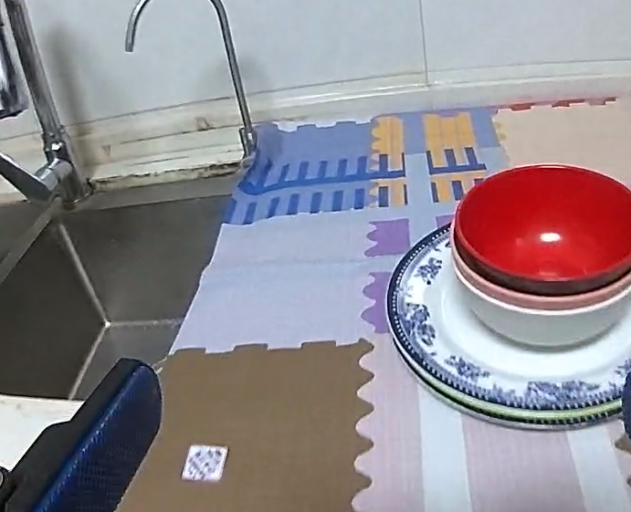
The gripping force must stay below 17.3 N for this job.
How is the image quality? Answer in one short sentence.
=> The picture is evenly lit but a little soft in detail.
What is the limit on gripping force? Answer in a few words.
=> Below 17.3 N
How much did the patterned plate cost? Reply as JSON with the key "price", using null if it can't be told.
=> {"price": null}
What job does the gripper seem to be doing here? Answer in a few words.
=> Probably stacking or moving dishes
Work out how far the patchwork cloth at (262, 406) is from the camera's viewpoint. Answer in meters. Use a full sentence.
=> The camera depth at the patchwork cloth at (262, 406) is 0.368 metres.
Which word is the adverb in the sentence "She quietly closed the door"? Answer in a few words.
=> The word "quietly"
